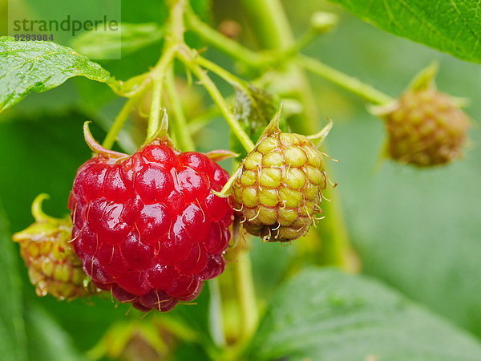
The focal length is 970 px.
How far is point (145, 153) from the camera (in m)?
0.107
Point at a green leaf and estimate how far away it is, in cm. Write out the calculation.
Location: (117, 40)
Opposite edges: (73, 47), (163, 32)
Apparent size = √((163 - 73)² + (47 - 32)²) = 91 px
Real size ≈ 1.3 cm
Distance = focal length × real size / apparent size = 970 × 1.3 / 91 = 13.9 cm
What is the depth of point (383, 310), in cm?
15.7
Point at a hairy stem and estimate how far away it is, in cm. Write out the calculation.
Location: (216, 97)
Opposite edges: (182, 49), (252, 149)
Apparent size = √((252 - 182)² + (149 - 49)²) = 122 px
Real size ≈ 1.4 cm
Distance = focal length × real size / apparent size = 970 × 1.4 / 122 = 11.1 cm
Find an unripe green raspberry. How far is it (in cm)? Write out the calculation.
Location: (280, 186)
Opposite edges: (266, 241), (293, 134)
Apparent size = √((293 - 266)² + (241 - 134)²) = 110 px
Real size ≈ 1.2 cm
Distance = focal length × real size / apparent size = 970 × 1.2 / 110 = 10.6 cm
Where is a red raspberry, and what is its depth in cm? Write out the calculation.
Location: (151, 224)
Opposite edges: (88, 140), (189, 299)
Apparent size = √((189 - 88)² + (299 - 140)²) = 188 px
Real size ≈ 2.1 cm
Distance = focal length × real size / apparent size = 970 × 2.1 / 188 = 10.8 cm
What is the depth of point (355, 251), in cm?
20.0
